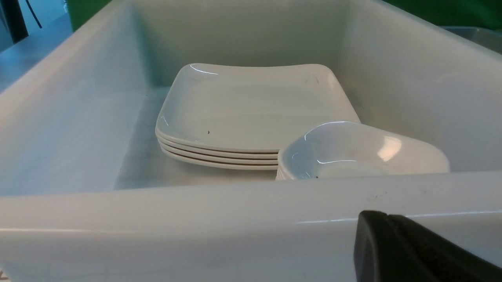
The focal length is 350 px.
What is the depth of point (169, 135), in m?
0.367
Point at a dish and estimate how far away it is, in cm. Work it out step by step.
Location: (239, 109)
Edge pixels: (162, 108), (353, 108)
Span in the image = 353 - 162 = 191 px
Physical span ≈ 24.2 cm
Distance from the camera = focal length × physical span / span in the image = 350 × 24.2 / 191 = 44.3 cm
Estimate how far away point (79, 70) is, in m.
0.342
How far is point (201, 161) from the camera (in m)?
0.364
